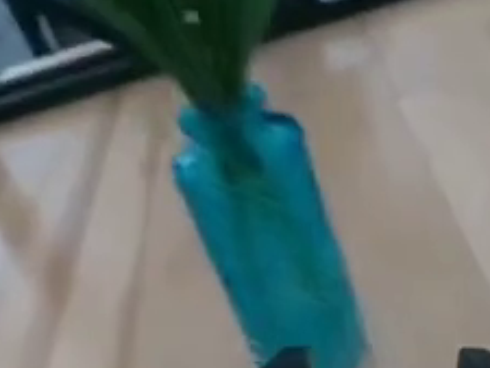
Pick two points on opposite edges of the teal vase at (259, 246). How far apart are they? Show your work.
Actual size ~ 4.9 cm
Edges: (213, 261), (329, 224)
Size in pixels = sqrt((329 - 213)**2 + (261 - 224)**2) = 122 px
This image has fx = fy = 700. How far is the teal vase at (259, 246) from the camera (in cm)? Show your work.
Depth = focal length * actual size / size in pixels = 700 * 4.9 / 122 = 28.1 cm
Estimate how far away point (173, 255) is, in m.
0.430
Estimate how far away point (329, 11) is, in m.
0.691
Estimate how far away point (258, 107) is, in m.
0.253
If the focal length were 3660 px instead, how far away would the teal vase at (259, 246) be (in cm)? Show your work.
Depth = focal length * actual size / size in pixels = 3660 * 4.9 / 122 = 147.0 cm
